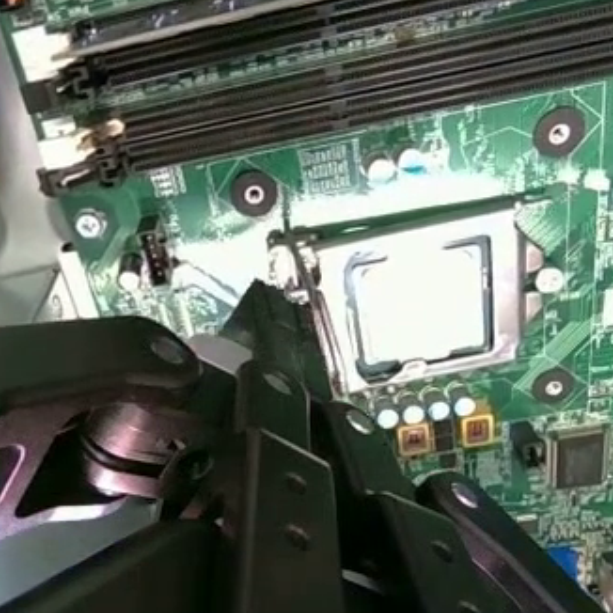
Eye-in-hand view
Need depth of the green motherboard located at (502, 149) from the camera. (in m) That's 0.182 m.
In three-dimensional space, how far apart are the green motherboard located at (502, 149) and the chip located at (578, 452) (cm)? Roughly 10.1 cm in a straight line.
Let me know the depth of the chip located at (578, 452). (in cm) 23.0 cm or so.
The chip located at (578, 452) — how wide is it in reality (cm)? My estimate is 1.7 cm.
